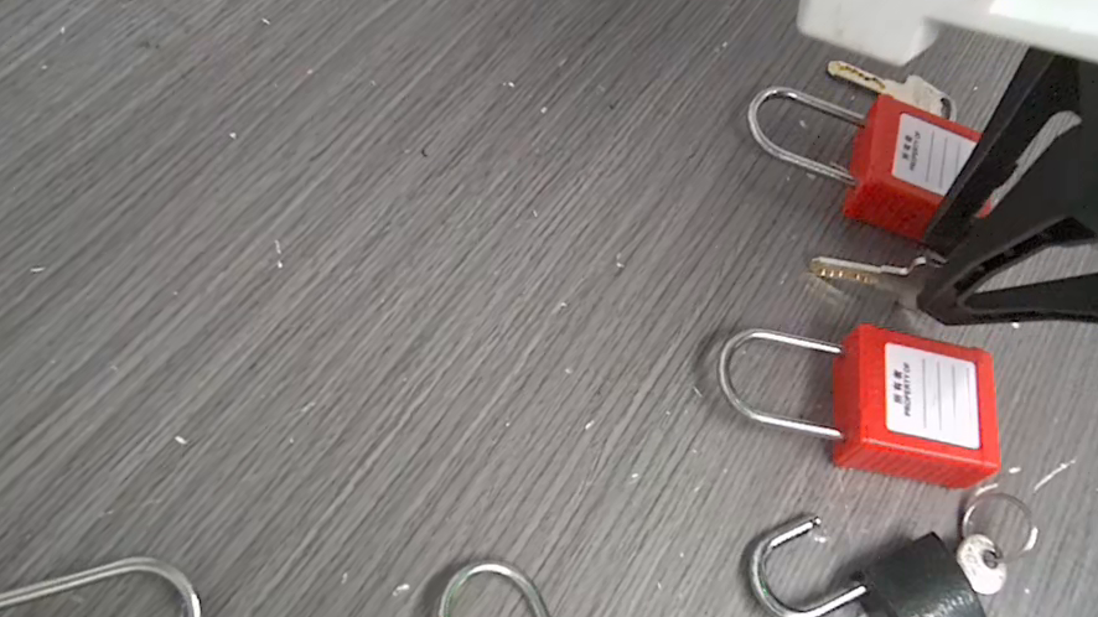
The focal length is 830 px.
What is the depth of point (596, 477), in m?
0.244
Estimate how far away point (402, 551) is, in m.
0.226
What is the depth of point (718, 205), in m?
0.289
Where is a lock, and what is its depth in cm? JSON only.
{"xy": [910, 388], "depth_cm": 25.3}
